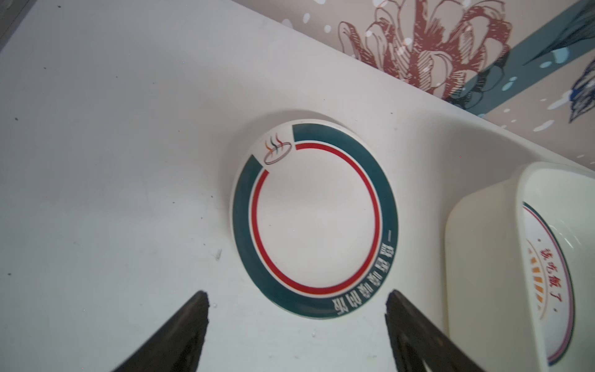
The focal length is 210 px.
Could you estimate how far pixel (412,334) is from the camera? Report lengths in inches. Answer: 2.9 in from the camera.
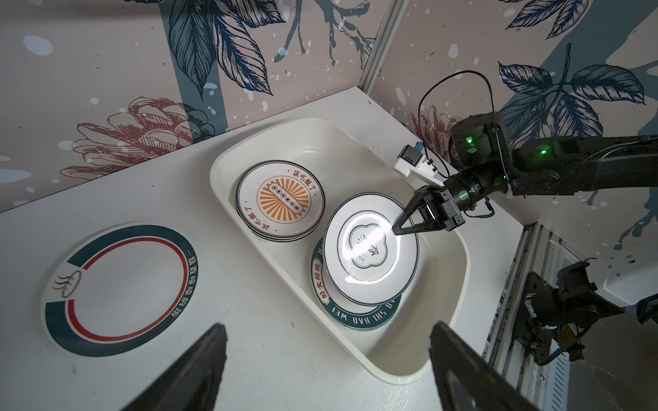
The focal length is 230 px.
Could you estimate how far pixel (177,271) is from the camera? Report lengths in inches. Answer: 14.6 in from the camera.
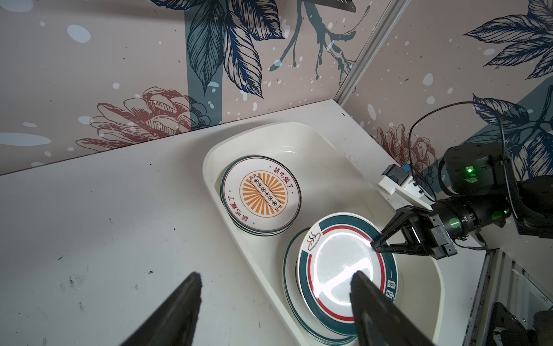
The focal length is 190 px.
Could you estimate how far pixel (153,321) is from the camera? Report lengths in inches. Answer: 2.6 in from the camera.
